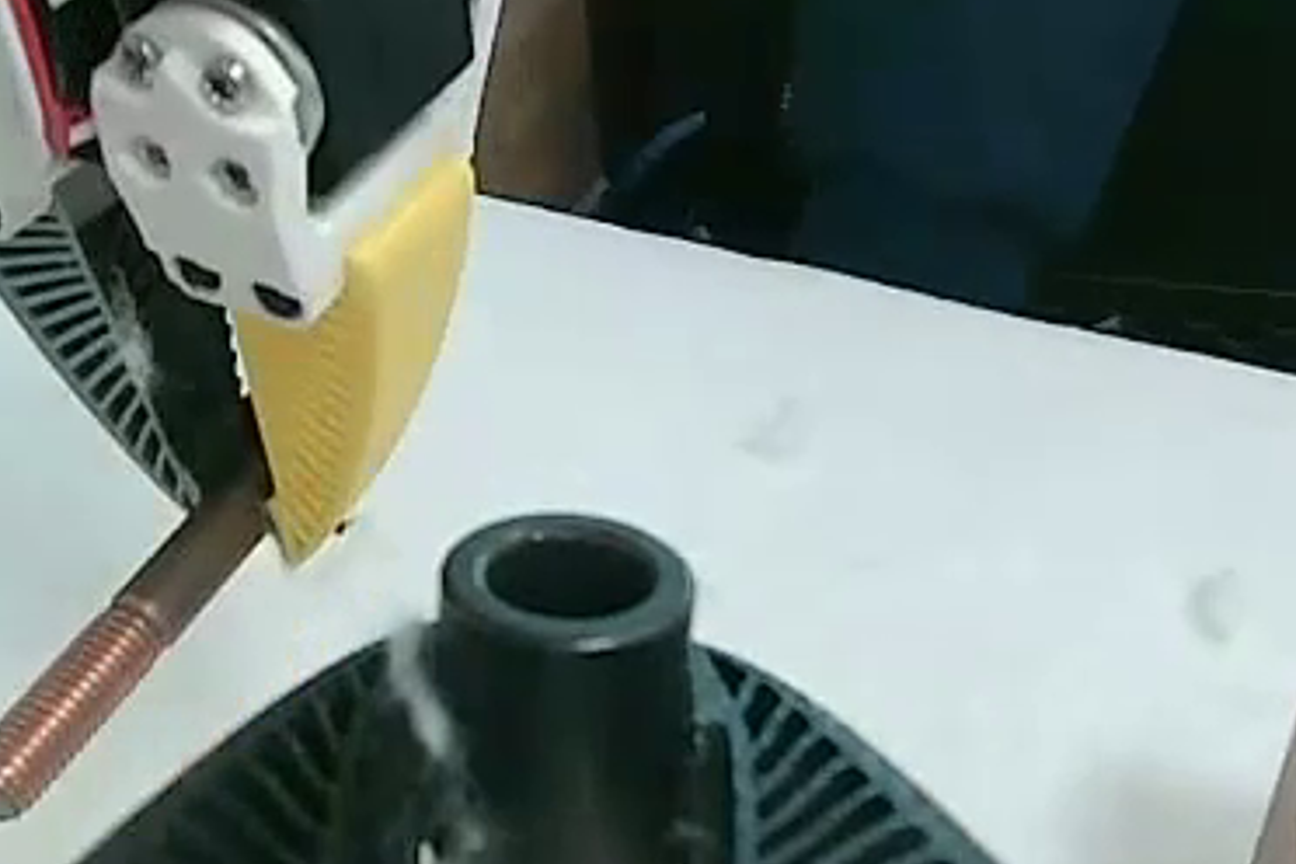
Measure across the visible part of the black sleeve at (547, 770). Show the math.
Actual size: about 2.0 cm
Edge pixels: (439, 776), (696, 762)
Apparent size = sqrt((696 - 439)^2 + (776 - 762)^2) = 257 px
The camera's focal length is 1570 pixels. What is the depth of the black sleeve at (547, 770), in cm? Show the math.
Depth = focal length * actual size / apparent size = 1570 * 2.0 / 257 = 12.2 cm
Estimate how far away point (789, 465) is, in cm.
39.3
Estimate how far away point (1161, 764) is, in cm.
30.9
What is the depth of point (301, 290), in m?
0.19
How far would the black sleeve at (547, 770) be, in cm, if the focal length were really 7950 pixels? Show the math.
Depth = focal length * actual size / apparent size = 7950 * 2.0 / 257 = 61.9 cm
